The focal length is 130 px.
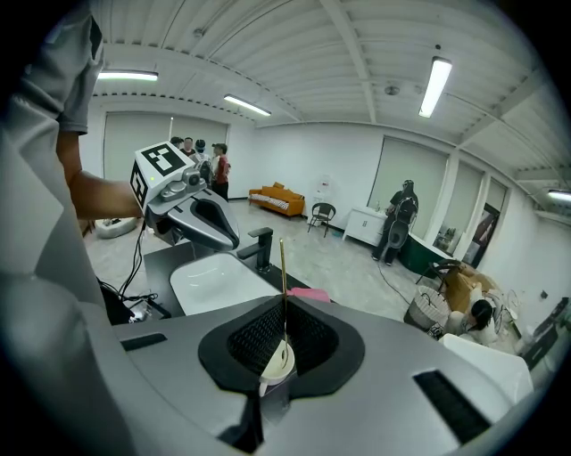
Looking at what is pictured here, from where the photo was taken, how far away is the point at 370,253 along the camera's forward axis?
2519mm

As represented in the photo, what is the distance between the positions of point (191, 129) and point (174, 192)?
4.517 meters

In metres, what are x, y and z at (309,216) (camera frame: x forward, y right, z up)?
(3.638, 0.614, 0.350)

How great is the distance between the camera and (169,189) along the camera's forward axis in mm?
149

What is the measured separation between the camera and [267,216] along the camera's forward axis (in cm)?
351.8

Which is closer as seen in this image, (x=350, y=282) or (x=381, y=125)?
(x=350, y=282)

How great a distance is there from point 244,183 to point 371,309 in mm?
4922

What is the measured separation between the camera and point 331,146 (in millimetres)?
2978

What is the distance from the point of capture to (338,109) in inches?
91.01

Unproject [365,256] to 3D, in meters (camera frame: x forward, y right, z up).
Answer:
(2.383, 1.527, -0.513)

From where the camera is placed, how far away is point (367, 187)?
9.173ft

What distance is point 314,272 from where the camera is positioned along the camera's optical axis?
1794 millimetres

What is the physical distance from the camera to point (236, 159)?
4.074 m

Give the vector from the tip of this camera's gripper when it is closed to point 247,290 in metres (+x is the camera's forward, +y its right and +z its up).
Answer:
(0.364, -0.139, -0.176)

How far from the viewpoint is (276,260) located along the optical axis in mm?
1906

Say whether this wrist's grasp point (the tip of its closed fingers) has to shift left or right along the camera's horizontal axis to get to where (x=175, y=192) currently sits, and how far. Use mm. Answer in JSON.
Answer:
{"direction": "left", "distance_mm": 148}

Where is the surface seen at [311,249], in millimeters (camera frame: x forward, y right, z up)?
(2336, 443, -356)

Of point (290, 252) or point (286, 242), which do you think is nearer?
point (290, 252)

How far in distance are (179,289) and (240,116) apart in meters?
5.068

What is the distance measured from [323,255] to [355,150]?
2.540m

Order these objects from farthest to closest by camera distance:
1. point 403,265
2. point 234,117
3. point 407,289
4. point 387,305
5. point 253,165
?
1. point 253,165
2. point 234,117
3. point 403,265
4. point 407,289
5. point 387,305

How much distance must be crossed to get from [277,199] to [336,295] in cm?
306.6

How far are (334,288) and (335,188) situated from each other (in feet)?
8.214

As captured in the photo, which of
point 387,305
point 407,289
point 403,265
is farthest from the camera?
point 403,265

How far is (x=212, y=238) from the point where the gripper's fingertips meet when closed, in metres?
0.120

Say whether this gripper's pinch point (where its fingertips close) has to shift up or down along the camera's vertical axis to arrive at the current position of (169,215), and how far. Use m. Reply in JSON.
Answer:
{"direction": "up", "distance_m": 0.073}

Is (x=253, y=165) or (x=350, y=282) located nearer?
(x=350, y=282)
